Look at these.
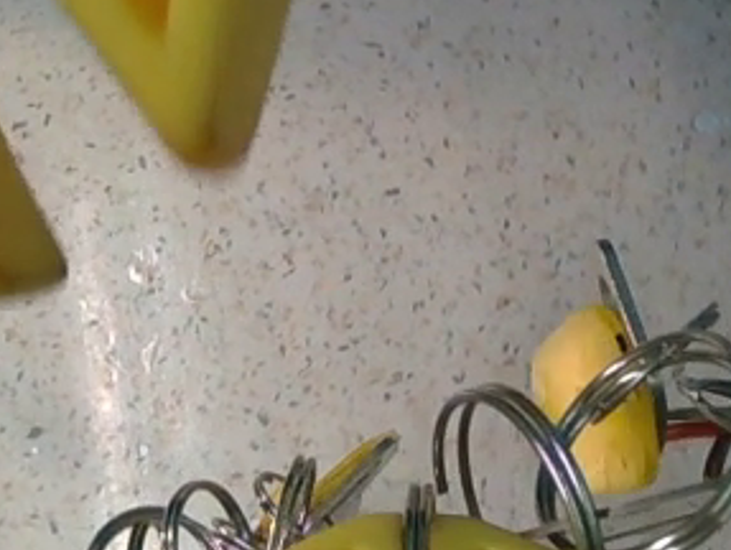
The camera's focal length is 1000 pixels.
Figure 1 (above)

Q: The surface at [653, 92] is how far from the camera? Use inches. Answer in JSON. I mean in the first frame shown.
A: {"result_in": 11.4}
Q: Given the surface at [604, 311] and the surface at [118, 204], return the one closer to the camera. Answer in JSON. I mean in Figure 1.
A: {"result": "surface at [604, 311]"}
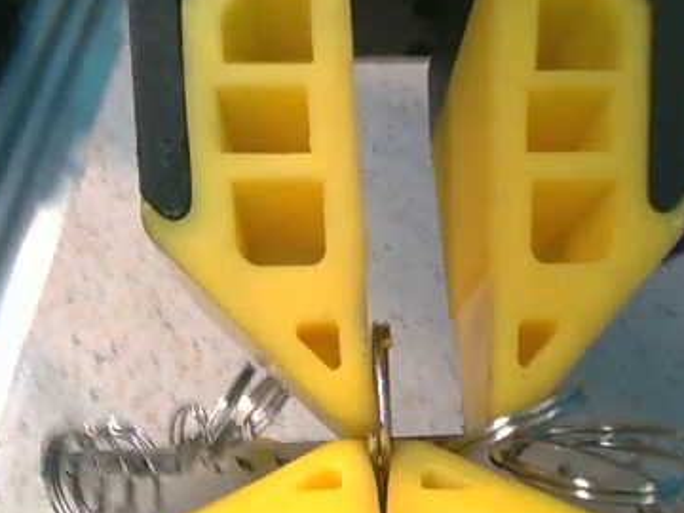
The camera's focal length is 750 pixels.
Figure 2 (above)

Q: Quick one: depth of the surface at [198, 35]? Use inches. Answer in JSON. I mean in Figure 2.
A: {"result_in": 3.4}
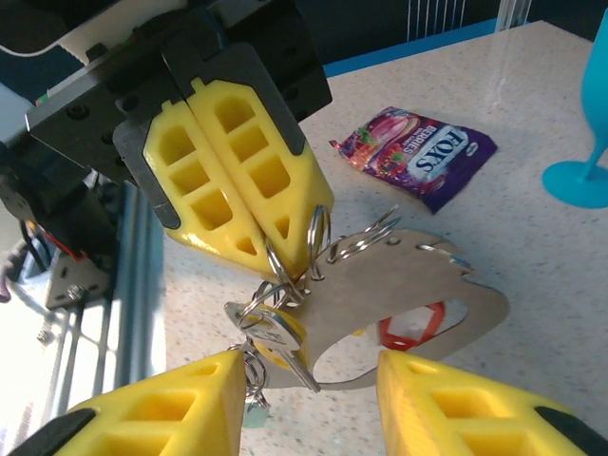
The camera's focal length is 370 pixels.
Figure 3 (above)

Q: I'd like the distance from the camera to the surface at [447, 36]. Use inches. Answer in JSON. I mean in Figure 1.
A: {"result_in": 12.0}
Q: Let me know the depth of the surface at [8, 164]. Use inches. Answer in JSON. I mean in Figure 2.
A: {"result_in": 14.5}
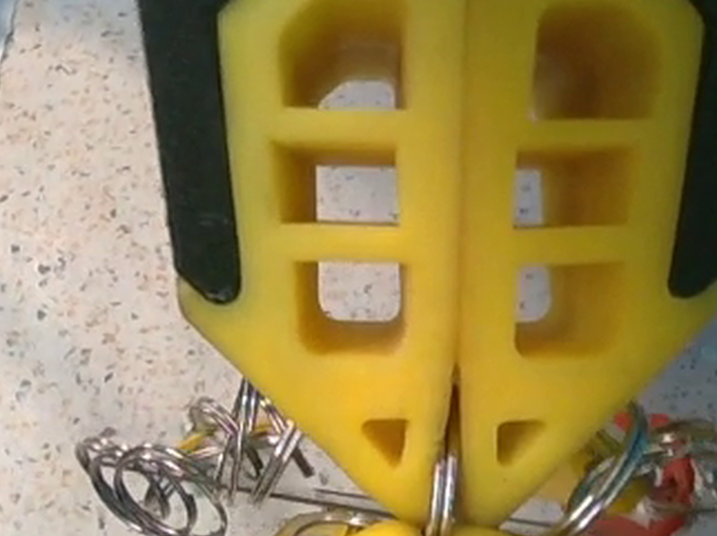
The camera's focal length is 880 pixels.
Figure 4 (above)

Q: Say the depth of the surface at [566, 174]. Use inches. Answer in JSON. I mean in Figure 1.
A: {"result_in": 11.4}
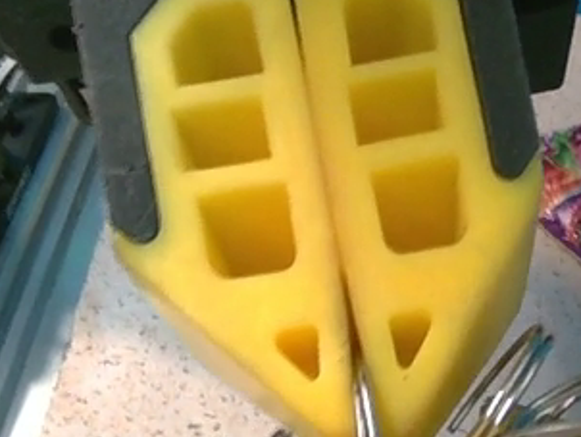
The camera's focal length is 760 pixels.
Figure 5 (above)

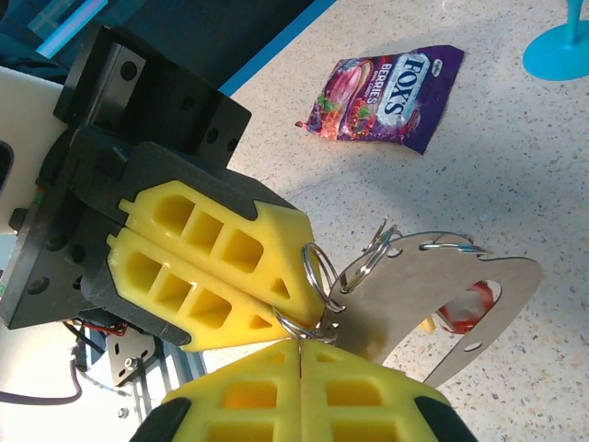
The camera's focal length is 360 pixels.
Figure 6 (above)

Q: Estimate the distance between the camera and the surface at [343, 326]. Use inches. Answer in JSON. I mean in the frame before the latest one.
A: {"result_in": 3.4}
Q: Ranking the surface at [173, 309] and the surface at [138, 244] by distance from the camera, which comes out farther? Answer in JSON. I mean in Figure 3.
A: {"result": "surface at [138, 244]"}
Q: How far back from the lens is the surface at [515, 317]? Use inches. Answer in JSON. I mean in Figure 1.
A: {"result_in": 11.3}
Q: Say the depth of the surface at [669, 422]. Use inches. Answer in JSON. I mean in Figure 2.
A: {"result_in": 13.1}
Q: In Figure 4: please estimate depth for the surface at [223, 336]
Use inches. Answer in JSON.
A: {"result_in": 3.3}
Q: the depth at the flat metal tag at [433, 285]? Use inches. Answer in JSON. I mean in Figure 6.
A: {"result_in": 4.3}
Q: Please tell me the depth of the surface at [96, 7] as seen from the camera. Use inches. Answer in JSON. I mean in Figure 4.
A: {"result_in": 13.9}
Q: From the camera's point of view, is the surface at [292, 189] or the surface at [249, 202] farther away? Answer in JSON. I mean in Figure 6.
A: {"result": "surface at [292, 189]"}
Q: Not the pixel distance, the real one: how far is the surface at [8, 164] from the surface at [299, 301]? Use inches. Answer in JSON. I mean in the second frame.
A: {"result_in": 12.8}
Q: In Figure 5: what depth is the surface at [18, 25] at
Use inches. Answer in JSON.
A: {"result_in": 5.0}
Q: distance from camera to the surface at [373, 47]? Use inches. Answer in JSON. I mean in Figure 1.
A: {"result_in": 12.2}
